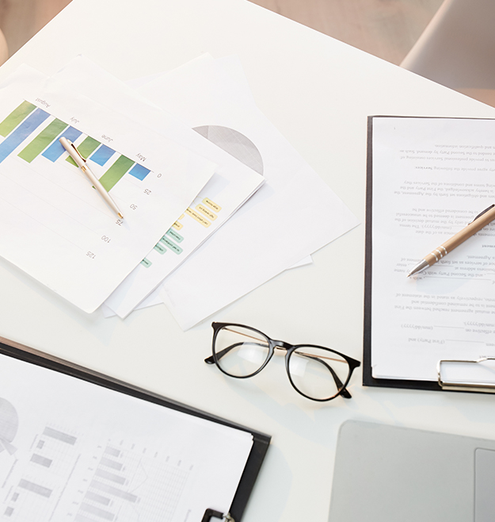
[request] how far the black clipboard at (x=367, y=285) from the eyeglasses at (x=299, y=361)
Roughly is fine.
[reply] 0.11 m
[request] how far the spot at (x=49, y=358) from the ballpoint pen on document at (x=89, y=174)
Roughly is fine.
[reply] 0.20 m
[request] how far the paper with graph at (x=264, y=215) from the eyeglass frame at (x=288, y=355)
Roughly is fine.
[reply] 0.16 m
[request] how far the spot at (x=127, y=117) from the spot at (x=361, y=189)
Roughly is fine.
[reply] 0.28 m
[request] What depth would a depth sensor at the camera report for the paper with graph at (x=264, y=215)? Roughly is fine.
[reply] 0.74 m
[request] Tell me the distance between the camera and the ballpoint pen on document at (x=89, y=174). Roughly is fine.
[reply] 0.73 m
